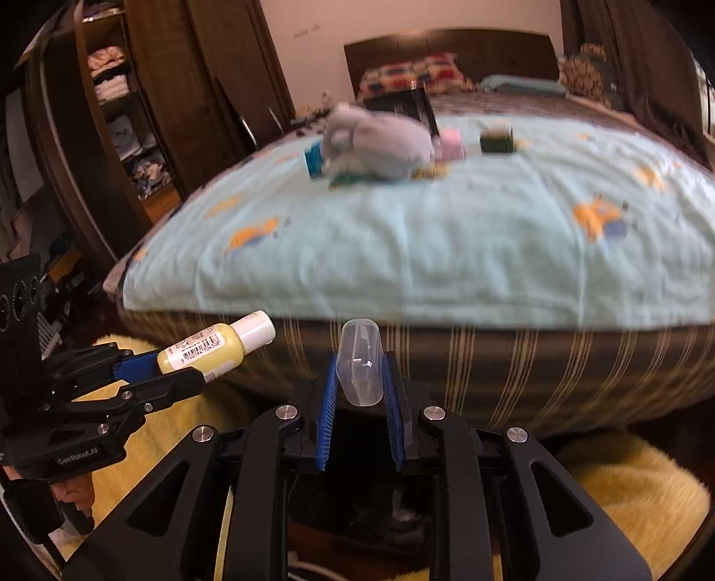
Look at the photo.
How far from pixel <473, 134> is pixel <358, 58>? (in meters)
~1.737 m
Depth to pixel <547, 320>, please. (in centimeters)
~13.0 cm
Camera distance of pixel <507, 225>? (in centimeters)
~15.3 cm
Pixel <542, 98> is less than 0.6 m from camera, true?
no
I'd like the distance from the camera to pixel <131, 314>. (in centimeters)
~31.9 cm
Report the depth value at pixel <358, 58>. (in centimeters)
~139.1 cm
